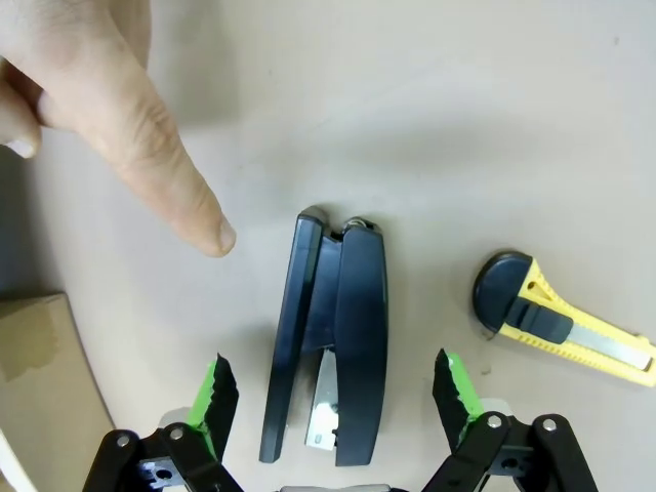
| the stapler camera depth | 14.9 centimeters |
